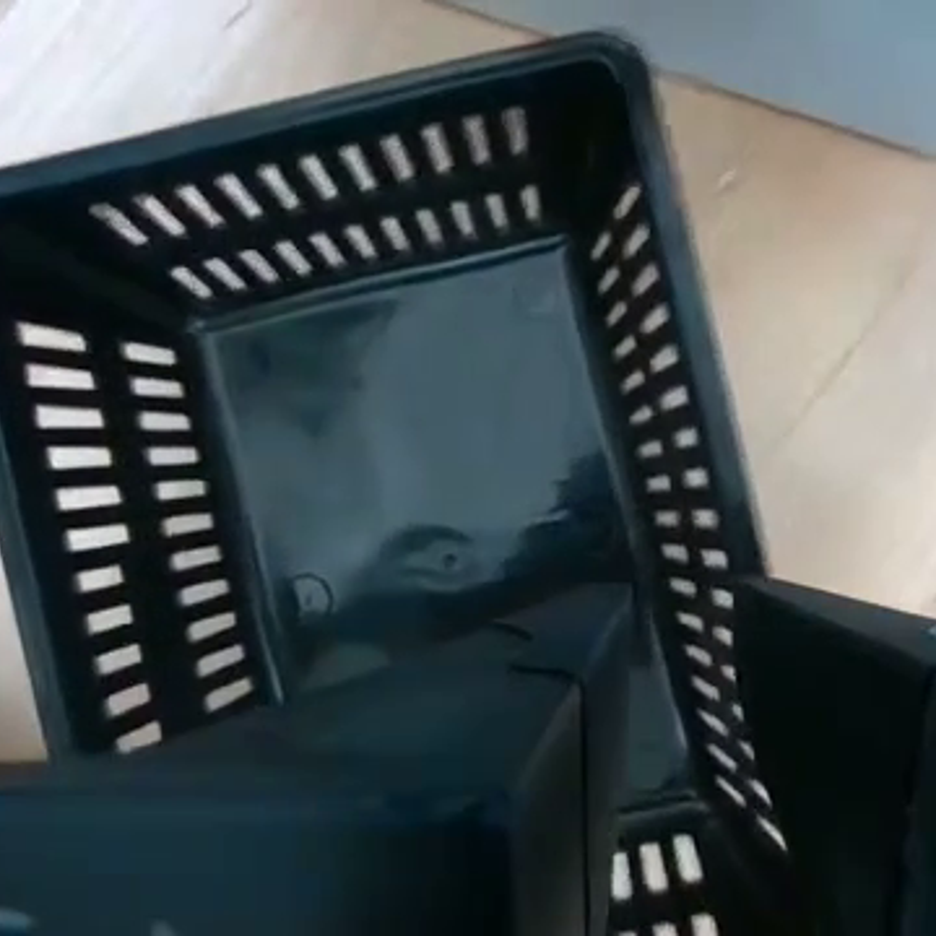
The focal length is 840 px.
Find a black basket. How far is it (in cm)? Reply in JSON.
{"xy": [331, 315], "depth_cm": 18.5}
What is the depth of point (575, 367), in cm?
18.8
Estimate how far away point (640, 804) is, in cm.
18.9
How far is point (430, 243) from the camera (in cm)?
17.9
